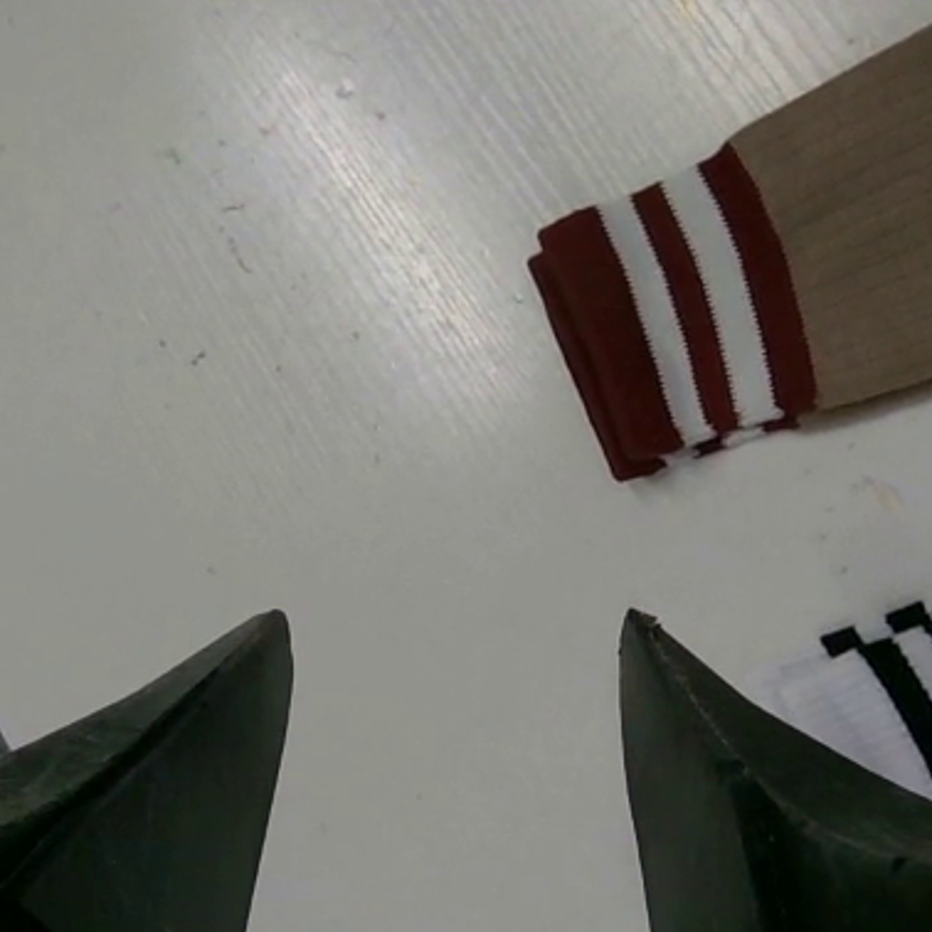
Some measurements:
(1) Turning the photo 90 degrees so its left edge becomes the bottom, would the maroon-and-white striped cuff be above or below the gripper?
Solution: Above
(2) Which vertical rule-of-thirds line is the maroon-and-white striped cuff nearer to: left or right?
Solution: Right
